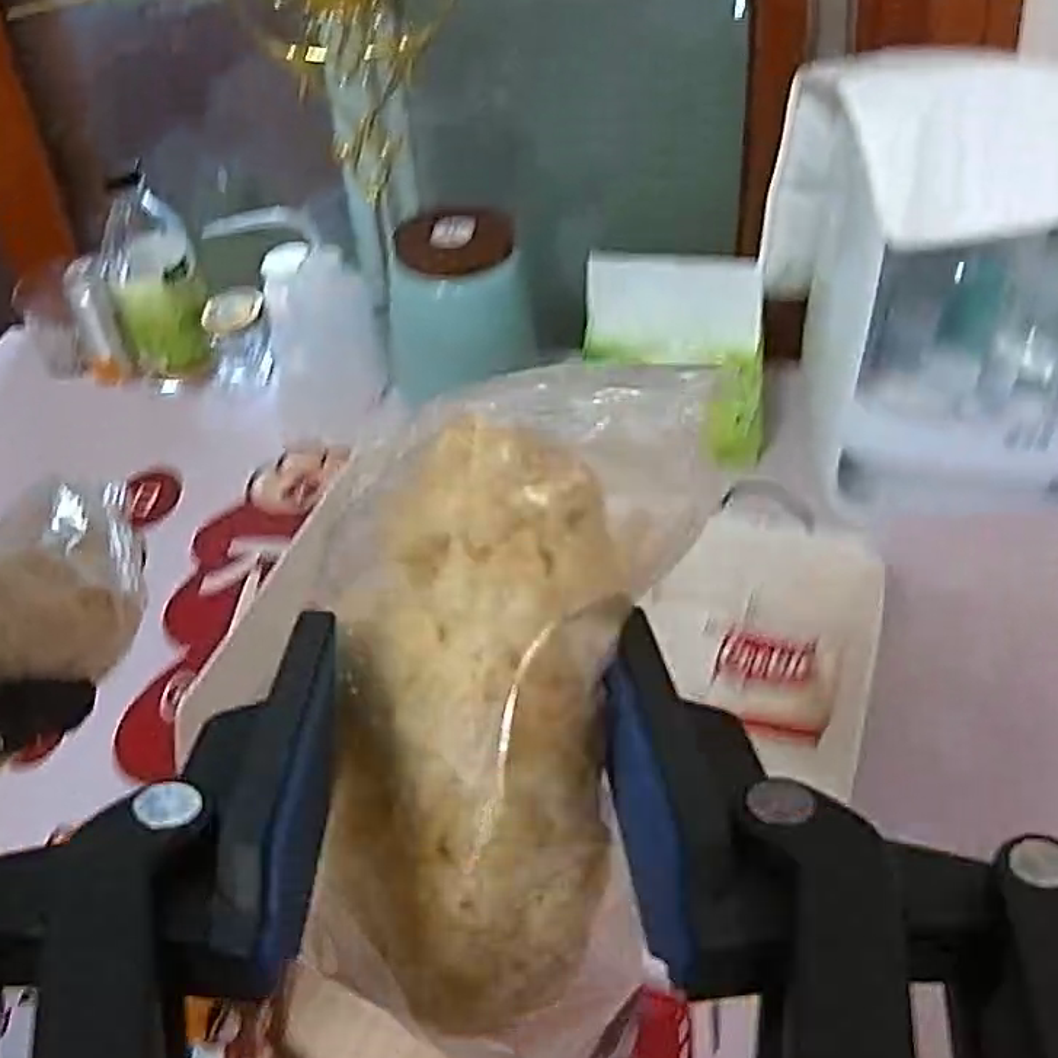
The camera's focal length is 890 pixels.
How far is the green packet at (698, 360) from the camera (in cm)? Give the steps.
Physical span ≈ 12.0 cm
Opposite edges: (586, 356), (762, 363)
Span in pixels = √((762 − 586)² + (363 − 356)²) = 176 px
Depth = focal length × physical span / span in pixels = 890 × 12.0 / 176 = 60.7 cm
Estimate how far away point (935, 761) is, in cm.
41.0
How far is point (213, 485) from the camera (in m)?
0.628
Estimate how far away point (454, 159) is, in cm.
65.3
